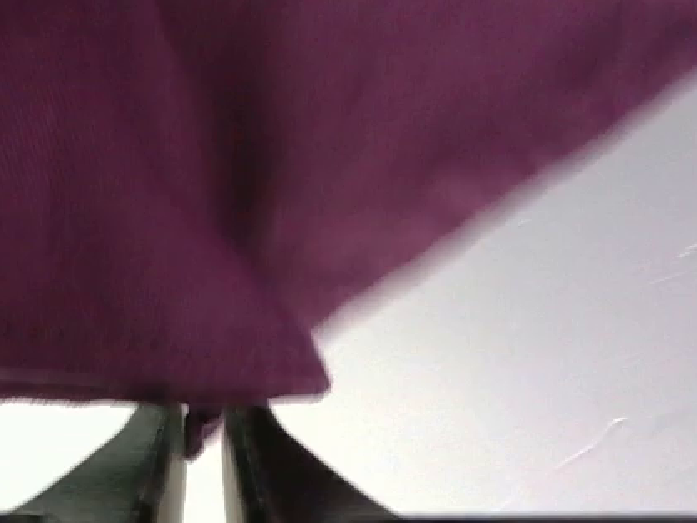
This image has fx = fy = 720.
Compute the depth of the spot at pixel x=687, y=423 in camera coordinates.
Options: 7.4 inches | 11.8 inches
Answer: 7.4 inches
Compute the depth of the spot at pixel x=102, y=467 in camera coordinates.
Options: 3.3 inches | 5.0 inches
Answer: 3.3 inches
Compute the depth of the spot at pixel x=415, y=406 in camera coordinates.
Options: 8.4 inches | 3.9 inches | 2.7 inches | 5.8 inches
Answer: 8.4 inches
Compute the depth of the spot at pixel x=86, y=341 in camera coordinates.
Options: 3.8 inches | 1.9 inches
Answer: 3.8 inches
